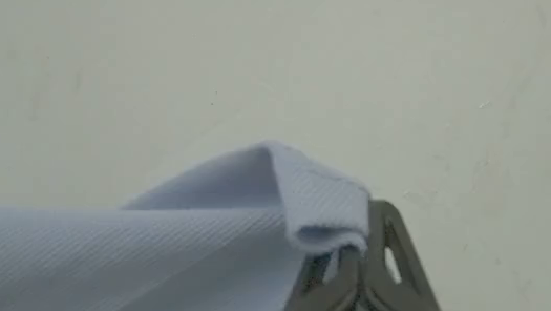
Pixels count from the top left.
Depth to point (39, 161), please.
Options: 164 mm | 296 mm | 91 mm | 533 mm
296 mm
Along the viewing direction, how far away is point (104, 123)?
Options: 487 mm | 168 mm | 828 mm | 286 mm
286 mm
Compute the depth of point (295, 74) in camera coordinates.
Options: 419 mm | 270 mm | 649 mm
270 mm
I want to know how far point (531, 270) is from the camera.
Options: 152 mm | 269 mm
269 mm
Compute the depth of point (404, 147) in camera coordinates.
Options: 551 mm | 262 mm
262 mm
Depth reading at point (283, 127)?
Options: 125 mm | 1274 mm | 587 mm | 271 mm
271 mm
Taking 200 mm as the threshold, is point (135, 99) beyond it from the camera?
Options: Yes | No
Yes
